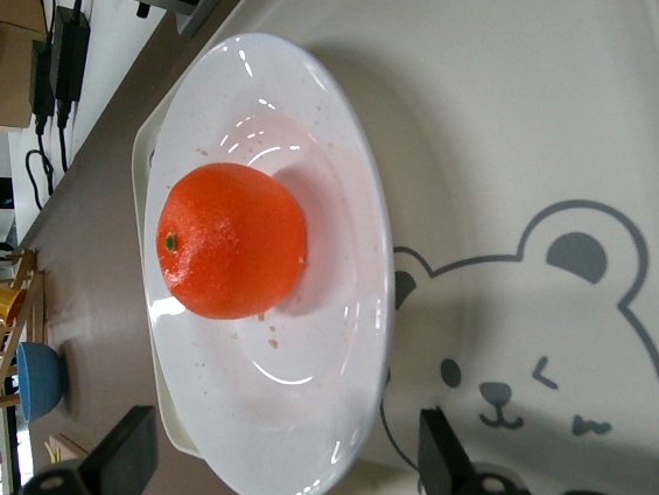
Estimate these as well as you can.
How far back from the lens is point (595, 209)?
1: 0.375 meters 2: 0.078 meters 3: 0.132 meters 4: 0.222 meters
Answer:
3
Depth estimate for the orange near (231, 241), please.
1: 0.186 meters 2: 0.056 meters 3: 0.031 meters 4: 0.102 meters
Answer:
1
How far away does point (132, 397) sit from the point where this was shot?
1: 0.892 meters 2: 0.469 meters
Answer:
2
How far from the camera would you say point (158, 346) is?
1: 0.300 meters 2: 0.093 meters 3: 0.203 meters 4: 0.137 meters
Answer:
1
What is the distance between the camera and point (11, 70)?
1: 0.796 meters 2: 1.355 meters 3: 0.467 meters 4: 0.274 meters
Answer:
1
